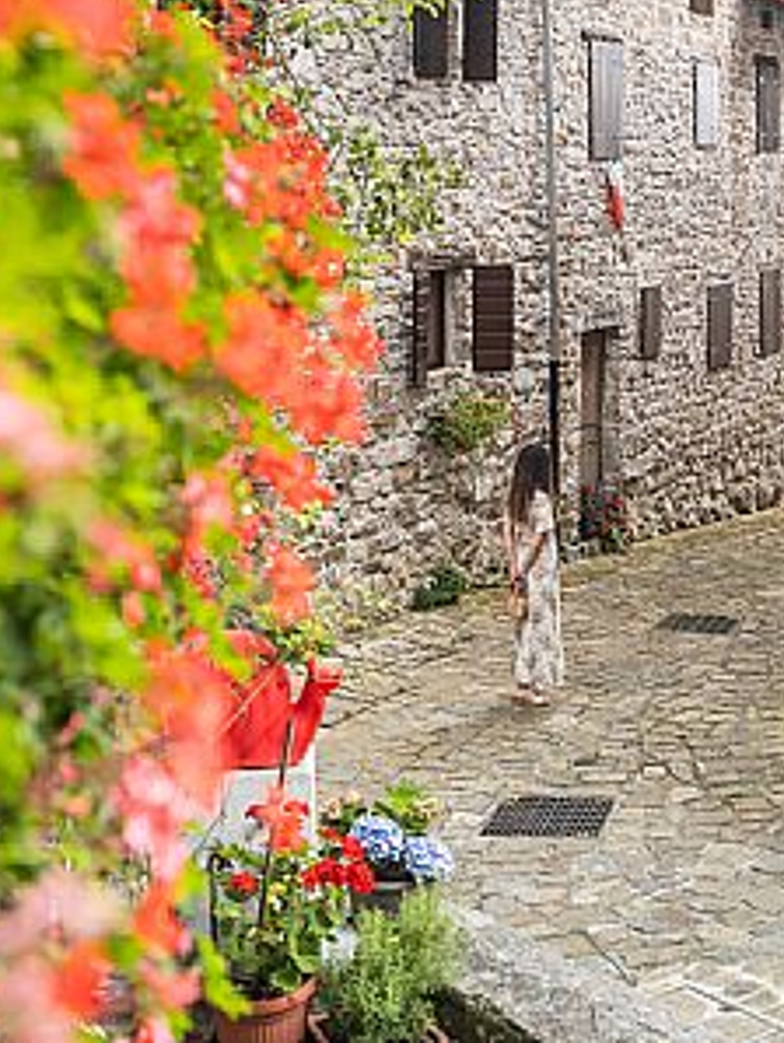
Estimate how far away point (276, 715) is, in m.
5.230
